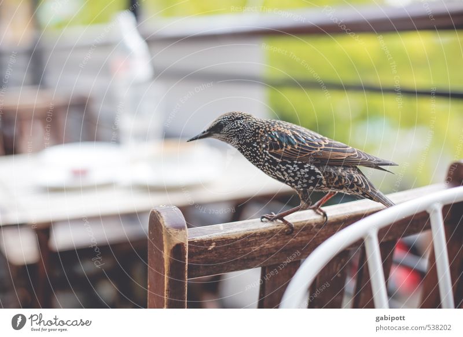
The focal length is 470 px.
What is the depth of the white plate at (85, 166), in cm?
123.1
